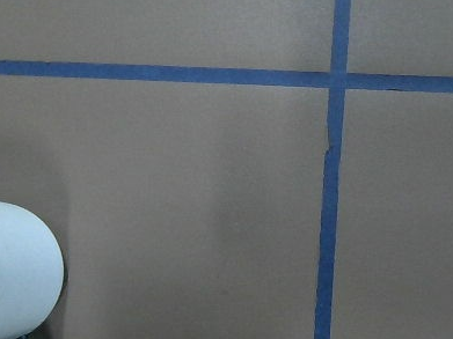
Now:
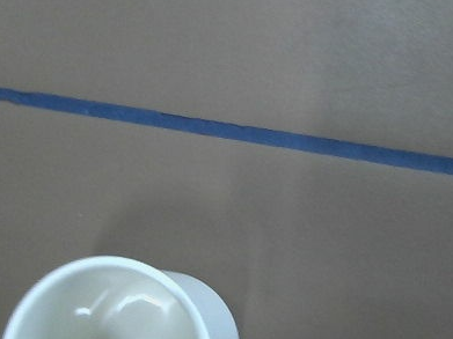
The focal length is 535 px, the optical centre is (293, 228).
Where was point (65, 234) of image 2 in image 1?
out of view
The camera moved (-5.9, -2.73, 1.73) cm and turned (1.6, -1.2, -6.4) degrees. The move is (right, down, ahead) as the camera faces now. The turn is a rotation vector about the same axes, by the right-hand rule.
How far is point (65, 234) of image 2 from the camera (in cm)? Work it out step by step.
In image 1: out of view, so can't triangulate
Depth ~ 33.7 cm
